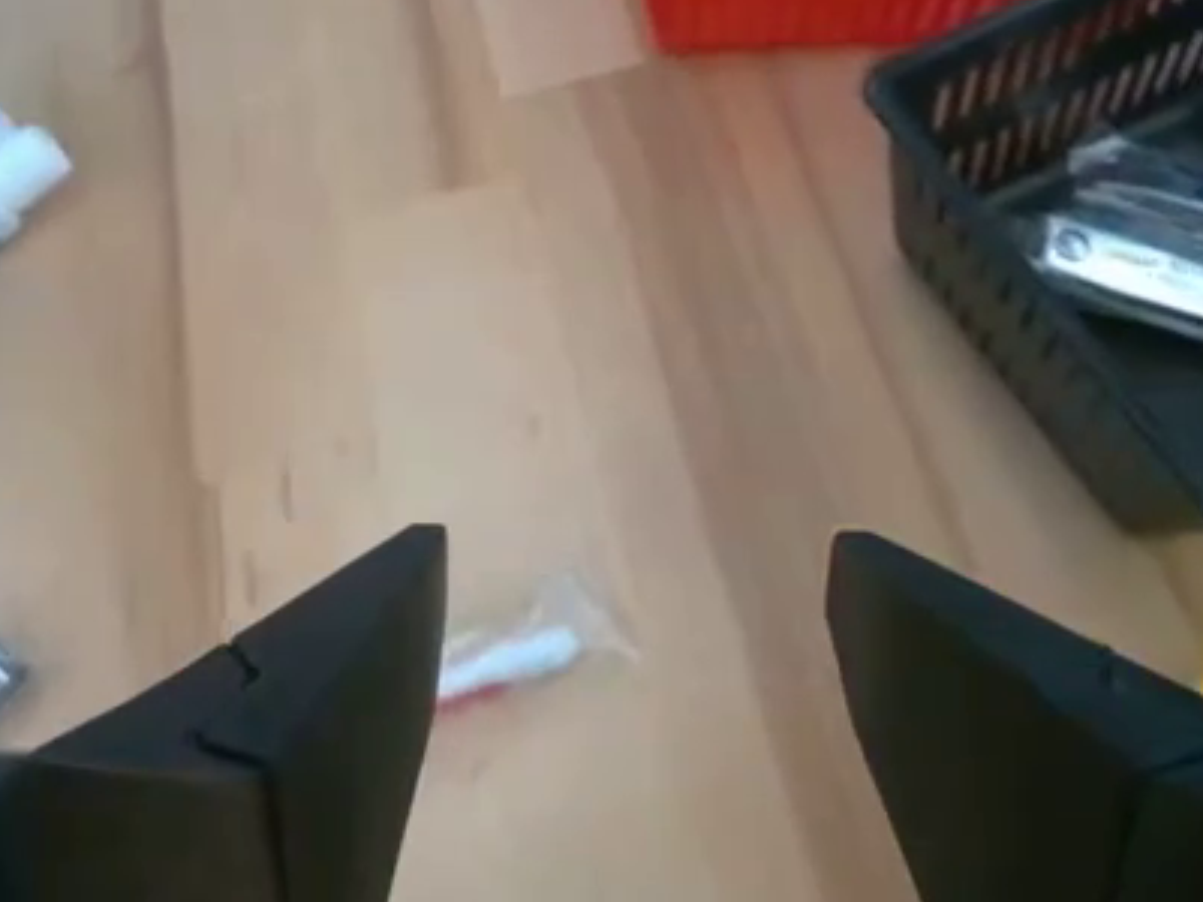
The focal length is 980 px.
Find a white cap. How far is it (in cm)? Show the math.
Location: (16, 169)
Opposite edges: (0, 139), (30, 205)
Span in pixels = sqrt((30 - 0)^2 + (205 - 139)^2) = 72 px
Physical span: about 1.8 cm
Distance from the camera = focal length * physical span / span in pixels = 980 * 1.8 / 72 = 24.5 cm
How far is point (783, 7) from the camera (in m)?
0.248
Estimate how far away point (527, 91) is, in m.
0.269
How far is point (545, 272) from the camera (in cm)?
24.5
